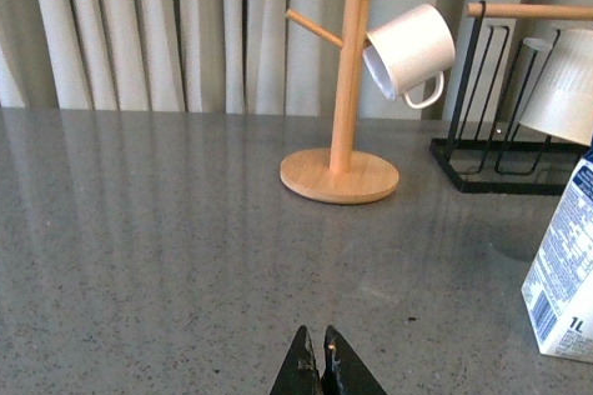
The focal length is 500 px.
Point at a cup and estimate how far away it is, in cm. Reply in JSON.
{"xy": [410, 51], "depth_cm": 46.0}
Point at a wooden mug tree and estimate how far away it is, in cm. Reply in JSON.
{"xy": [338, 174], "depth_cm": 53.0}
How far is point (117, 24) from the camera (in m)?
0.686
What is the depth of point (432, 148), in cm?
63.6
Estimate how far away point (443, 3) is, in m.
0.676
